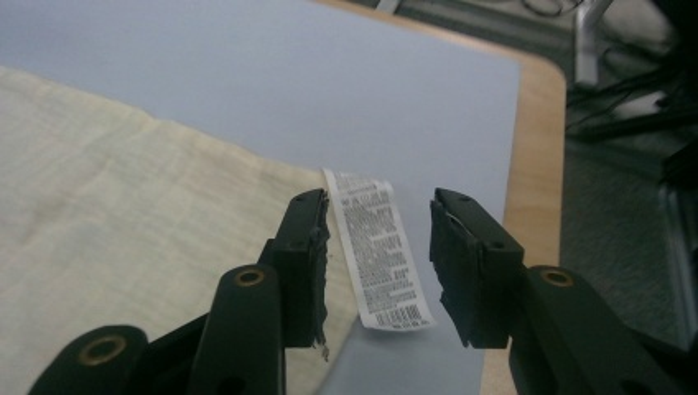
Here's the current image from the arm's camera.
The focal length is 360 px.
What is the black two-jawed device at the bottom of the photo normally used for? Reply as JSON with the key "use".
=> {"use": "gripping and picking up objects"}
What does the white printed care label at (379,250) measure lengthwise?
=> roughly 8.1 centimeters
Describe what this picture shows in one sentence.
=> A dark two-fingered gripper is positioned around a white printed label at the edge of a cream cloth lying on a light-coloured table with a wooden edge.
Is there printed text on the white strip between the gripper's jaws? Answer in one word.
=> Yes
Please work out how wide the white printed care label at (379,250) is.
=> roughly 3.1 centimeters
